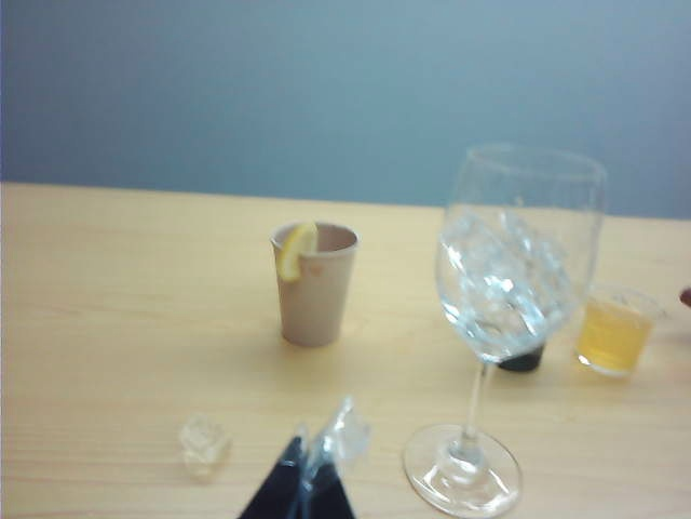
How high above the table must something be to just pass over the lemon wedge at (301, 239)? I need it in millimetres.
around 114 millimeters
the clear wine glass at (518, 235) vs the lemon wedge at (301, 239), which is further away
the lemon wedge
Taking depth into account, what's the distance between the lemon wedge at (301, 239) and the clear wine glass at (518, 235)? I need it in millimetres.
around 183 millimeters
